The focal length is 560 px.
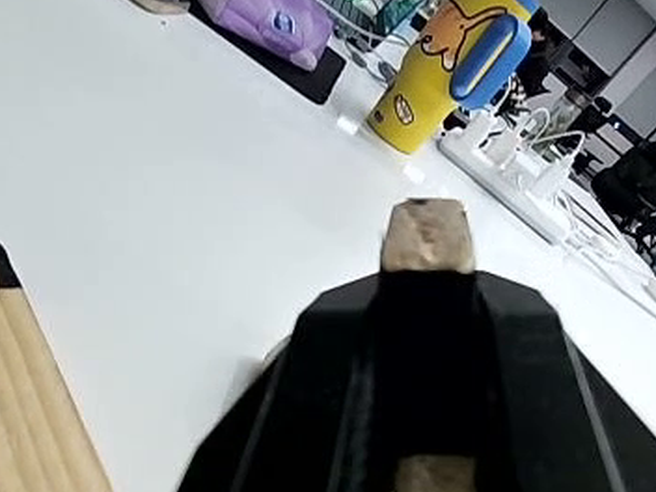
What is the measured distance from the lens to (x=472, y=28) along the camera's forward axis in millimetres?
548

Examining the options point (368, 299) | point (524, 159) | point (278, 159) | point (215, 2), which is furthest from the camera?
point (524, 159)

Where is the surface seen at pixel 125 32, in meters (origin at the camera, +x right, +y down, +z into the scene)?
(-0.135, -0.146, 0.418)

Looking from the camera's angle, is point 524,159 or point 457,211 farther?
point 524,159

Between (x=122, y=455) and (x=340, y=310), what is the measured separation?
0.12 metres

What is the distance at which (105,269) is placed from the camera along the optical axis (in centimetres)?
22.9

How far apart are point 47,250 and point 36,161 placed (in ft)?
0.18

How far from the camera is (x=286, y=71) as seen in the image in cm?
57.8

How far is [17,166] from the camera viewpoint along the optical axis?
0.25 meters

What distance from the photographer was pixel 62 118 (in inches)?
11.48

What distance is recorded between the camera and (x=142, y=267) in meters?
0.24

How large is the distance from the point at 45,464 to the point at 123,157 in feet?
0.58

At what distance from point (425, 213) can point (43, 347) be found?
0.432 ft

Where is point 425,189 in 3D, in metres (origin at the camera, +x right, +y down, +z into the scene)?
(0.100, -0.058, 0.569)

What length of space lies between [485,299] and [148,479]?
0.445 ft

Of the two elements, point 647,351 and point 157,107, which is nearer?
point 157,107

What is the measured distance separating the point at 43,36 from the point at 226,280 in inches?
7.38

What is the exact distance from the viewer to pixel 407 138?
24.15 inches

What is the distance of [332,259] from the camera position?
338 millimetres

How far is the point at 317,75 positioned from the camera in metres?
0.65

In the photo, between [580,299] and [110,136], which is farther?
[580,299]

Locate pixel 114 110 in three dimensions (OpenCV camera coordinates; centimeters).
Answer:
(-11.1, -7.2, 32.5)

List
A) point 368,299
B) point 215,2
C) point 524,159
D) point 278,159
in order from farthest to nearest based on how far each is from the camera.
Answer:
point 524,159 → point 215,2 → point 278,159 → point 368,299
